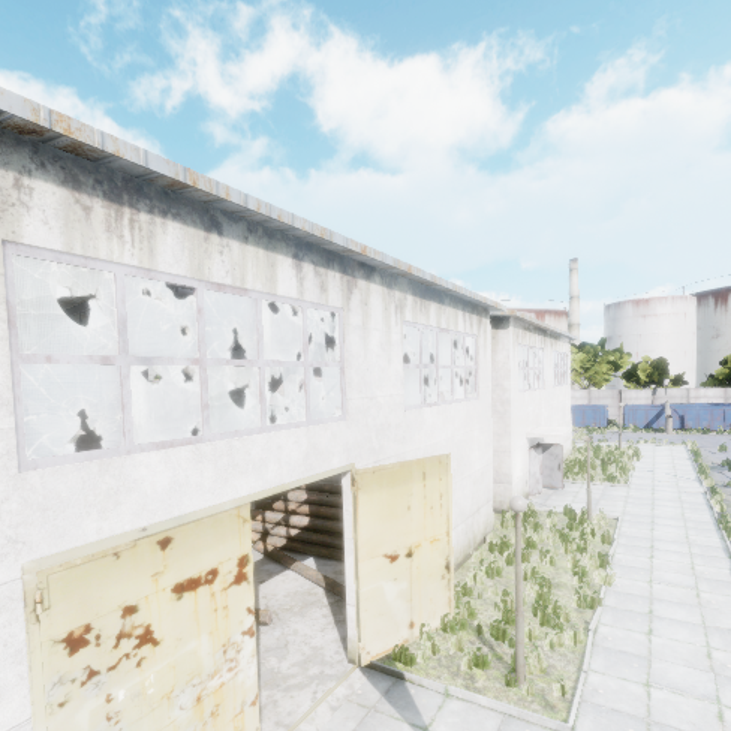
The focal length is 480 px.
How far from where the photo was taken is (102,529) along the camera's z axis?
4.81 m

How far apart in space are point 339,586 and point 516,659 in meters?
4.82

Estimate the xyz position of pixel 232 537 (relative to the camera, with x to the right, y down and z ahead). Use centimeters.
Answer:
(-181, 236, 629)

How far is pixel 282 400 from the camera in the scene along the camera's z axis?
21.7 metres

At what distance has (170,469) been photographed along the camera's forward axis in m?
5.57

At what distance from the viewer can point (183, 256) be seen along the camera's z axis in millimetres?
5959

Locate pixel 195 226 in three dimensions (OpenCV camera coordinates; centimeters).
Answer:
(-215, -172, 615)

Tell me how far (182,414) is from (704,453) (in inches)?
1329

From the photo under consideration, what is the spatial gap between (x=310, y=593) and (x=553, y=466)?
50.9 ft

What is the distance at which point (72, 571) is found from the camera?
4478mm

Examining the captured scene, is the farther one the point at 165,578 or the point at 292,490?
the point at 292,490

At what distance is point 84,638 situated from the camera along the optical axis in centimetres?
451

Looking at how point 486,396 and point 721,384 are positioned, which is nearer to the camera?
point 486,396

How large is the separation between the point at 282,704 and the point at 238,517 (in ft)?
13.1

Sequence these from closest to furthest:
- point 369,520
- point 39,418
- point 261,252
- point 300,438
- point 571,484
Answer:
point 261,252 < point 300,438 < point 369,520 < point 39,418 < point 571,484

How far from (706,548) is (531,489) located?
7572 millimetres

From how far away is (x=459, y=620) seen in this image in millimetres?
10296

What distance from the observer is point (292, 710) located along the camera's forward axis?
758cm

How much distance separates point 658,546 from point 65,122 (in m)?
18.2

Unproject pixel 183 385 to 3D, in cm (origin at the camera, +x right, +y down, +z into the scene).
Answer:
(-962, 115, 2496)

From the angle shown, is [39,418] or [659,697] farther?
[39,418]

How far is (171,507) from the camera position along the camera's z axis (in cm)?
554

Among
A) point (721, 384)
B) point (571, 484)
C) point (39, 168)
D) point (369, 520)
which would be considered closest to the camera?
point (39, 168)
